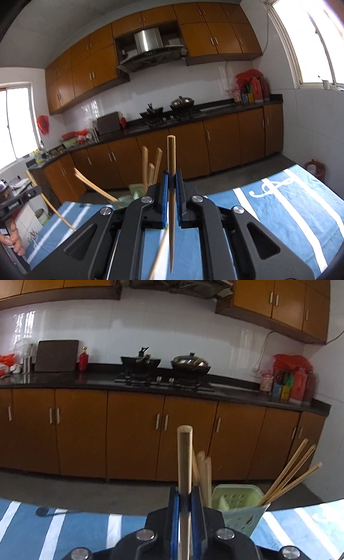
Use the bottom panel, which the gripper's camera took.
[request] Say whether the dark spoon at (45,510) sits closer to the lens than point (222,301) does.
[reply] Yes.
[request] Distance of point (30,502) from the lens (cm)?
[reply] 115.0 cm.
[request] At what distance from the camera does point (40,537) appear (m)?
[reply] 0.317 m.
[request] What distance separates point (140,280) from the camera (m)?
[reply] 1.418 m.
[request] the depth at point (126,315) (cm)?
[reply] 169.8 cm.
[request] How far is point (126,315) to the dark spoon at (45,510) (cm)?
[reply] 173.1 cm.
